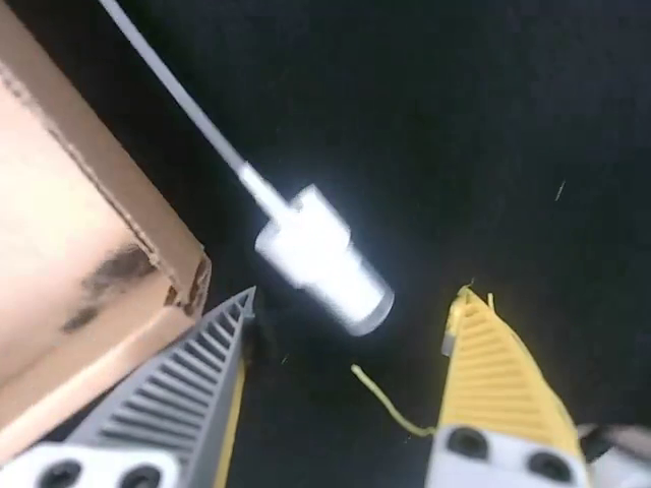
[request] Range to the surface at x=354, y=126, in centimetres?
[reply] About 14.8 centimetres.
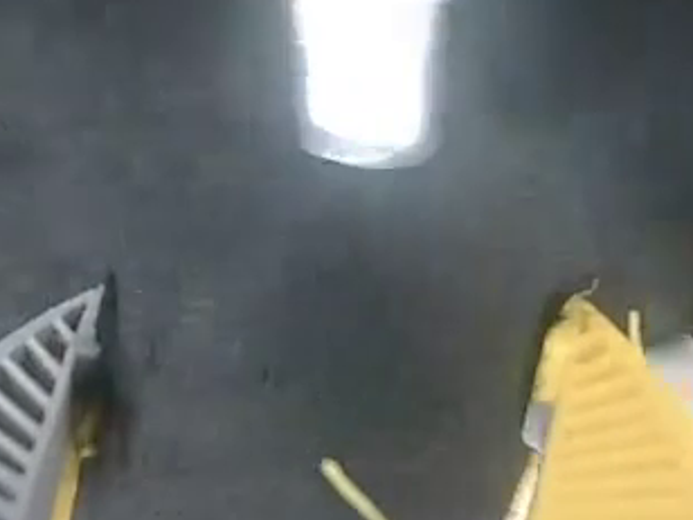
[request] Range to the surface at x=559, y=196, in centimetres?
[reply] About 16.9 centimetres.
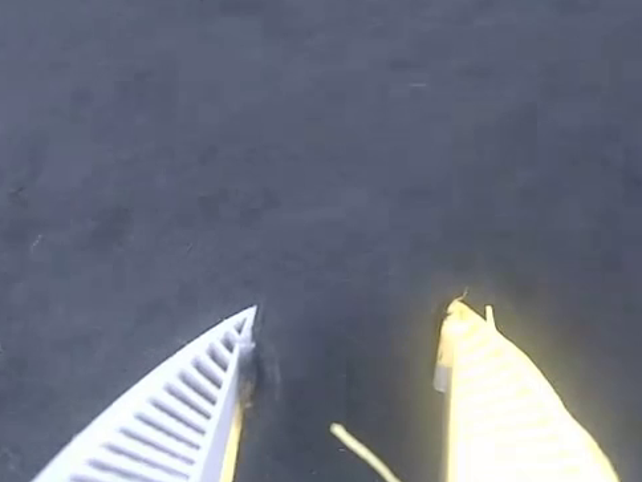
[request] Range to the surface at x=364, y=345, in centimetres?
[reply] About 18.4 centimetres.
